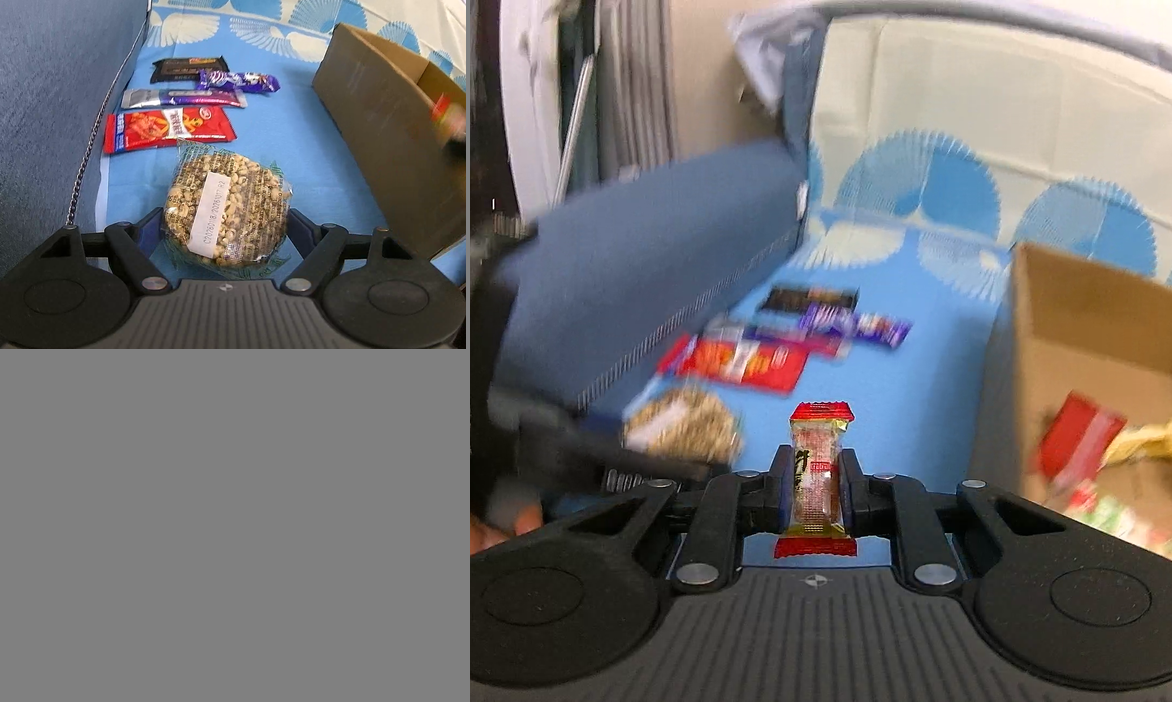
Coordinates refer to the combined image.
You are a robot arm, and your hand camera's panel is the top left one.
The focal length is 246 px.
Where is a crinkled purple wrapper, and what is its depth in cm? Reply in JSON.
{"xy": [239, 81], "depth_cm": 33.4}
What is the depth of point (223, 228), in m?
0.131
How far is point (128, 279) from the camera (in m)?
0.063
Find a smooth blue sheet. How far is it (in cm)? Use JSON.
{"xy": [284, 137], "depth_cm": 29.8}
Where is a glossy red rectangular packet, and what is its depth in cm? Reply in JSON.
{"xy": [168, 129], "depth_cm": 25.9}
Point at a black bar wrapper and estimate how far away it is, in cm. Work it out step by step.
Position in the image: (189, 68)
Edge pixels: (153, 71), (228, 67)
Size in pixels = √((228 − 153)² + (71 − 67)²) = 75 px
True size ≈ 11.3 cm
Distance = focal length × true size / size in pixels = 246 × 11.3 / 75 = 37.1 cm
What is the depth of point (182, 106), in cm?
29.7
